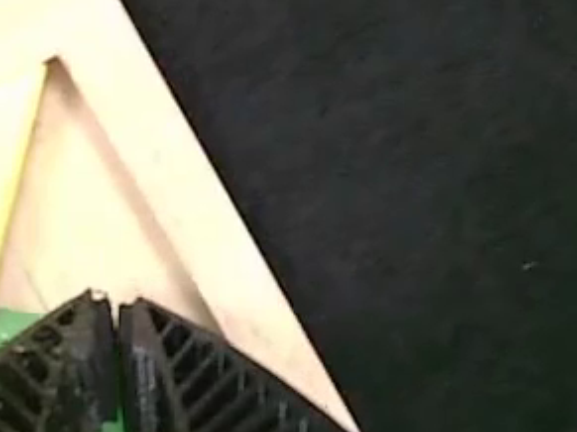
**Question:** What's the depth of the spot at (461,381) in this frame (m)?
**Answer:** approximately 0.147 m

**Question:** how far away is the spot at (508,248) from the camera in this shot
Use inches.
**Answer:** approximately 5.6 in

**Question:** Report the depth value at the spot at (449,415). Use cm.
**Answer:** approximately 14.8 cm

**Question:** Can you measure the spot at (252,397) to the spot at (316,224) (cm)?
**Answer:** approximately 3.4 cm

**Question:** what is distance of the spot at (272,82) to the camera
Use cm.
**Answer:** approximately 12.6 cm

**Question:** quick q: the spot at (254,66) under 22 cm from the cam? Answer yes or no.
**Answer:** yes

